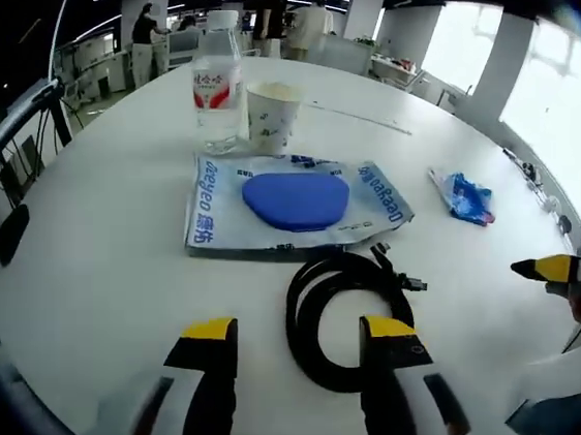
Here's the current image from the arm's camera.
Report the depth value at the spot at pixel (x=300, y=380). 11.8 cm
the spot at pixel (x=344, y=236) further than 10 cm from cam yes
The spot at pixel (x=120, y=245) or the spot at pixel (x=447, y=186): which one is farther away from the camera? the spot at pixel (x=447, y=186)
